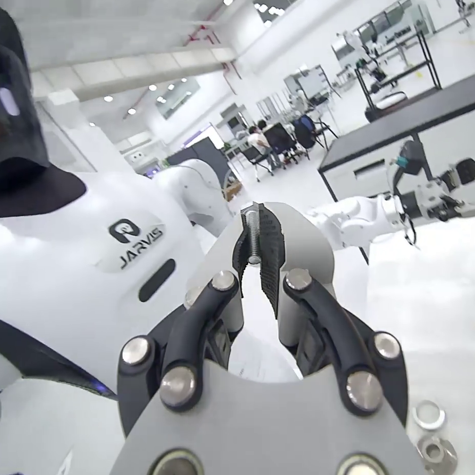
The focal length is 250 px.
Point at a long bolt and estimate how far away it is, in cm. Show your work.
Pixel: (251, 215)
Edge pixels: (251, 209), (255, 264)
Size in pixels = sqrt((255 - 251)**2 + (264 - 209)**2) = 55 px
Real size ~ 2.8 cm
Distance = focal length * real size / size in pixels = 250 * 2.8 / 55 = 12.7 cm
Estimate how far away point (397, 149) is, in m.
0.818
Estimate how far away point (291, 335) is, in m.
0.091
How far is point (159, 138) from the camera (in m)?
6.247
